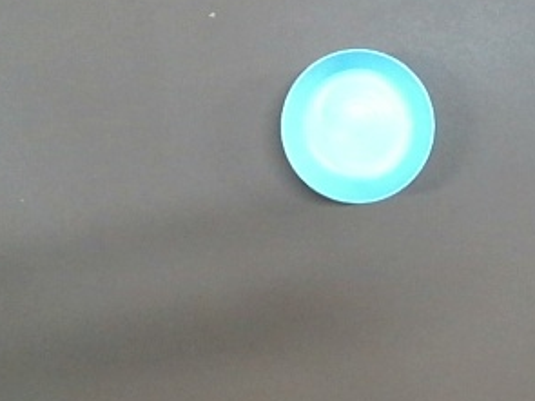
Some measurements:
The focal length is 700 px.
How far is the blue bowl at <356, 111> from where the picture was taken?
approximately 58.4 cm
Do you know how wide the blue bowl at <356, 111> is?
approximately 12.4 cm
